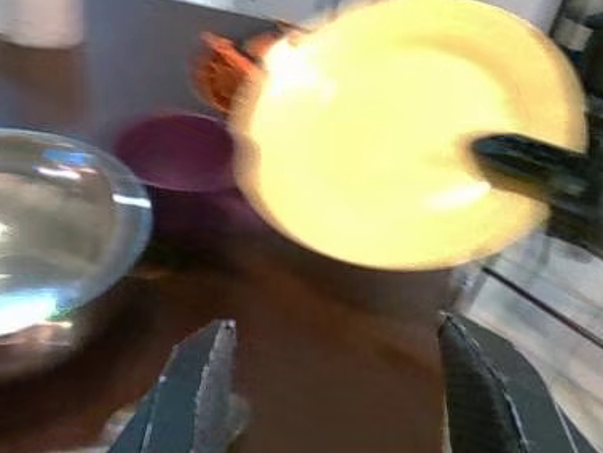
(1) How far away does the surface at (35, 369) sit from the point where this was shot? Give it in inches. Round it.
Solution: 13 inches
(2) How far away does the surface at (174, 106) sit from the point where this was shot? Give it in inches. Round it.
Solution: 24 inches
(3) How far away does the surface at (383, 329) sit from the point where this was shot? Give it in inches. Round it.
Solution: 15 inches
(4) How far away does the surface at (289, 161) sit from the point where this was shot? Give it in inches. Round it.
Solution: 16 inches
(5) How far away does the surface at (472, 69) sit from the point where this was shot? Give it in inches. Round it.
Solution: 15 inches
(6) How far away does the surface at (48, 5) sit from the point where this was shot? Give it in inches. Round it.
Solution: 25 inches
